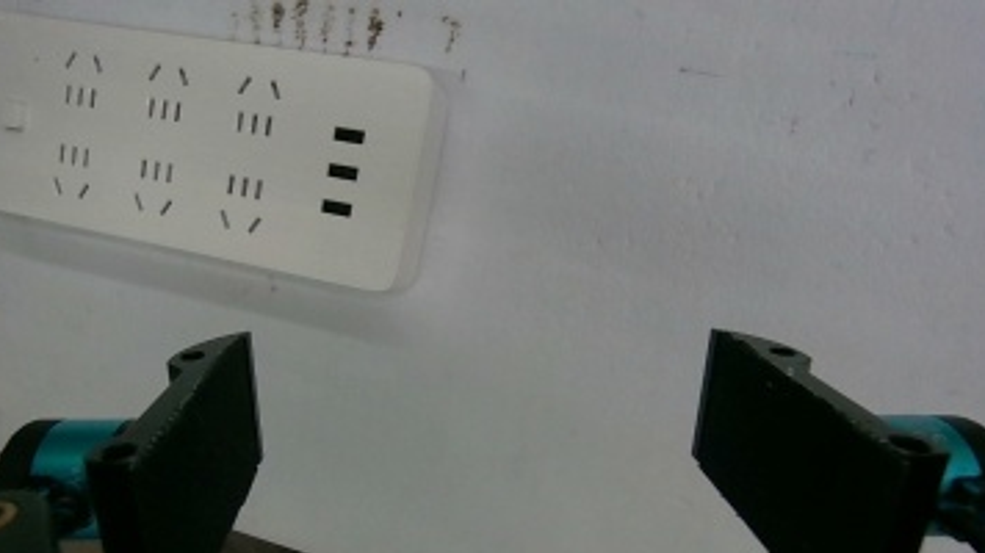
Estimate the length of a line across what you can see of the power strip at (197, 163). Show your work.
Actual size ~ 8.3 cm
Edges: (187, 249), (213, 43)
Size in pixels = sqrt((213 - 187)**2 + (249 - 43)**2) = 208 px
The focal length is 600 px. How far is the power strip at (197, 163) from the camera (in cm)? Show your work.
Distance from the camera = focal length * actual size / size in pixels = 600 * 8.3 / 208 = 23.9 cm
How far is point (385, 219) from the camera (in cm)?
22.9
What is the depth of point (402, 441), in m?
0.267
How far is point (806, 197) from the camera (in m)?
0.220
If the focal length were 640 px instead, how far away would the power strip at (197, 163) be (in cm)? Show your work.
Distance from the camera = focal length * actual size / size in pixels = 640 * 8.3 / 208 = 25.5 cm
